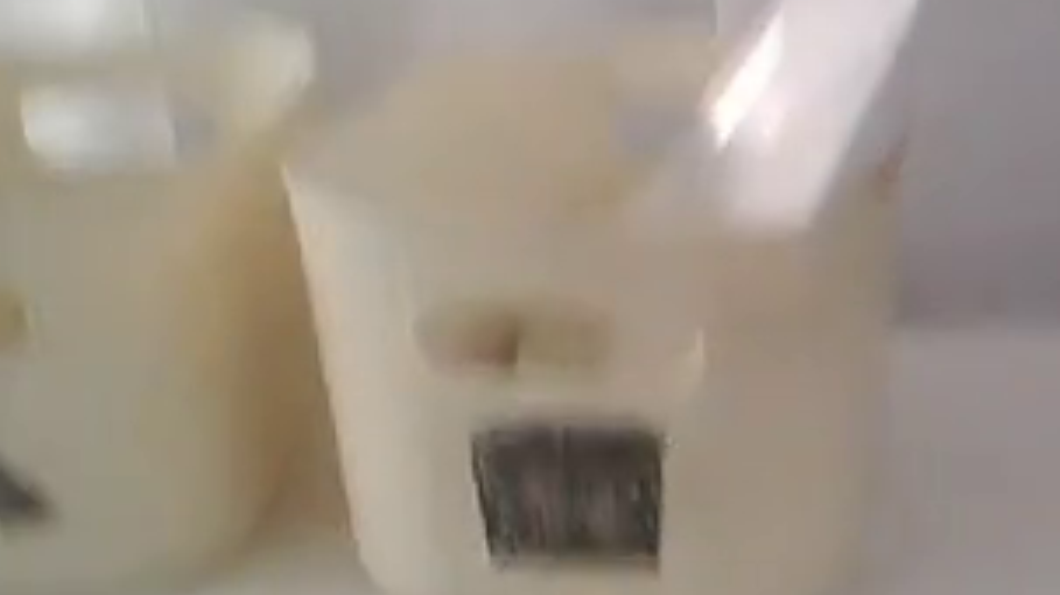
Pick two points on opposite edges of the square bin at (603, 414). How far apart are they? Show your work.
Real size: about 16.2 cm
Edges: (320, 334), (886, 334)
Size in the image = 886 - 320 = 566 px
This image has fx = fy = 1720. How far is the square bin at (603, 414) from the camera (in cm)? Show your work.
Distance = focal length * real size / size in the image = 1720 * 16.2 / 566 = 49.2 cm
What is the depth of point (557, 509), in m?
0.493
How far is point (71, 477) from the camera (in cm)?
52.4
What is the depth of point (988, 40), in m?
0.762
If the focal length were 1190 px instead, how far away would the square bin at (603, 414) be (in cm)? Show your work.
Distance = focal length * real size / size in the image = 1190 * 16.2 / 566 = 34.1 cm
